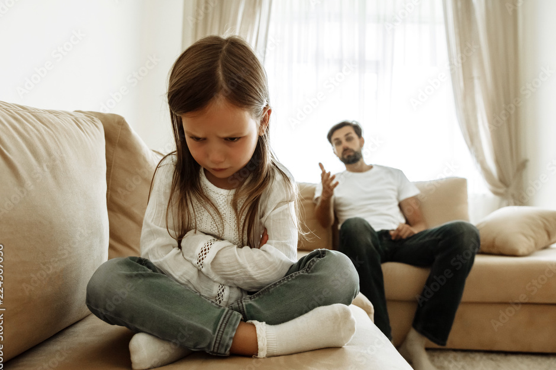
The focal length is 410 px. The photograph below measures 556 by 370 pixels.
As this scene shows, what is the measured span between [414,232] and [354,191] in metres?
0.44

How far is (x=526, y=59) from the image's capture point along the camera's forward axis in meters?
3.39

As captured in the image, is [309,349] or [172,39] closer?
[309,349]

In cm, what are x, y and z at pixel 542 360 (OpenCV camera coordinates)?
(111, 74, 171)

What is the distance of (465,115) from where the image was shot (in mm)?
3354

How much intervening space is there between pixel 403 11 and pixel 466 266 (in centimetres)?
252

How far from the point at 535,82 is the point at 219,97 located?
3300 mm

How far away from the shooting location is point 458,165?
3401 mm

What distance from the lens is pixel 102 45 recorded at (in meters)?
2.38

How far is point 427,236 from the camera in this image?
1.86 m

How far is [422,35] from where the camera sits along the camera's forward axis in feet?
11.3

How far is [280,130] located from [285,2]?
108cm

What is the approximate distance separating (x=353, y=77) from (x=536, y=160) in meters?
1.60

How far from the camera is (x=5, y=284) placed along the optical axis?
662 millimetres

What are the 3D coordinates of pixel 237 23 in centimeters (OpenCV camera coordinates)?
(-33, -129, 330)

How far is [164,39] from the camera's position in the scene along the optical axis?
10.9 feet

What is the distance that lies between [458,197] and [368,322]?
1649mm

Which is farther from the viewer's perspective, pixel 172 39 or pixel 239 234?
pixel 172 39

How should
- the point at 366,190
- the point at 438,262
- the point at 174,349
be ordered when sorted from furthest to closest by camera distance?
the point at 366,190
the point at 438,262
the point at 174,349

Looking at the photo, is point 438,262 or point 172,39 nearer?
point 438,262

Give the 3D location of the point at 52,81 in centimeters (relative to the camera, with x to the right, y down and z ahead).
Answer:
(-99, -45, 182)

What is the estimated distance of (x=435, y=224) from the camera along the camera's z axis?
2310 millimetres

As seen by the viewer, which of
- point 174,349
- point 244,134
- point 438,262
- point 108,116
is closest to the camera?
point 174,349
